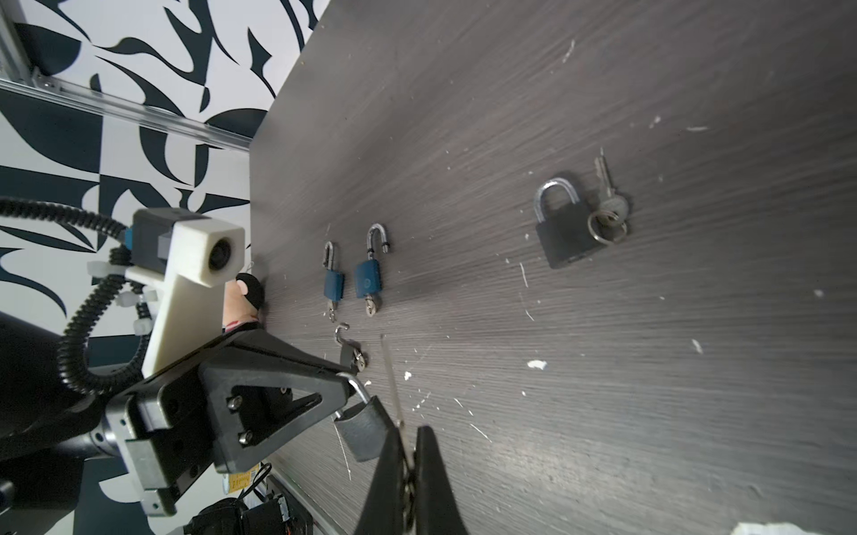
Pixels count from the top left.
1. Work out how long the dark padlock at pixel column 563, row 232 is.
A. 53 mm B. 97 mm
A
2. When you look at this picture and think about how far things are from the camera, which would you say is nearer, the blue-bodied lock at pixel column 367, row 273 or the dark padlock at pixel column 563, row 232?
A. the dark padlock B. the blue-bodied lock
A
